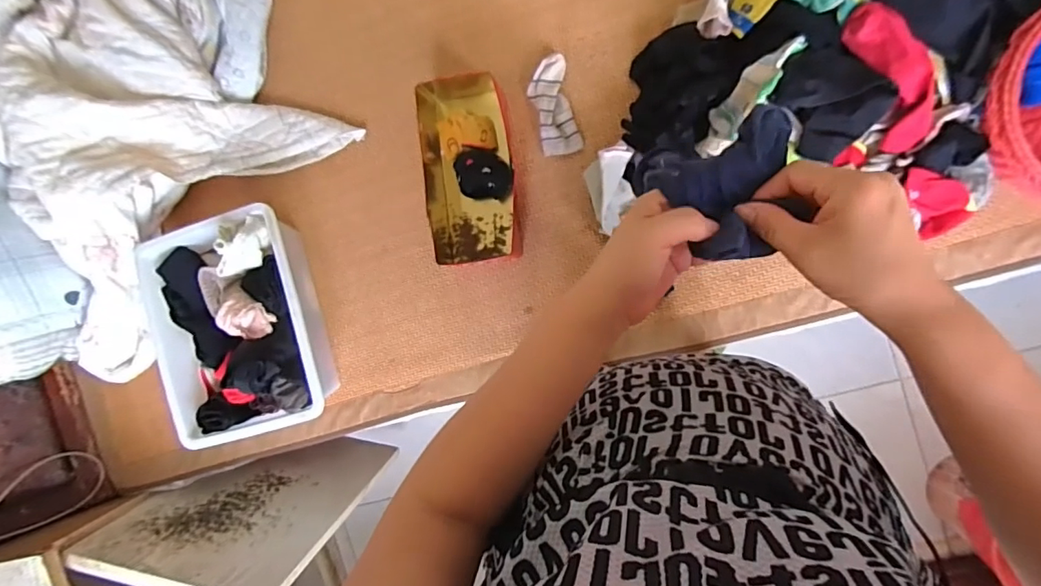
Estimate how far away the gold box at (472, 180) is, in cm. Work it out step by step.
Edges: (458, 75), (478, 261)
True size ≈ 31.0 cm
Size in pixels = √((478 − 458)² + (261 − 75)²) = 187 px
Focal length ≈ 510 px
Depth = focal length × true size ÷ size in pixels = 510 × 31.0 ÷ 187 = 84.5 cm
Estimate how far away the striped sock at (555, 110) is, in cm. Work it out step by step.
Edges: (543, 58), (564, 155)
True size ≈ 16.2 cm
Size in pixels = √((564 − 543)² + (155 − 58)²) = 99 px
Depth = focal length × true size ÷ size in pixels = 510 × 16.2 ÷ 99 = 83.5 cm
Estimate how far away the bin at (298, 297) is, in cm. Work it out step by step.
Edges: (206, 219), (264, 433)
True size ≈ 38.6 cm
Size in pixels = √((264 − 206)² + (433 − 219)²) = 222 px
Depth = focal length × true size ÷ size in pixels = 510 × 38.6 ÷ 222 = 88.7 cm
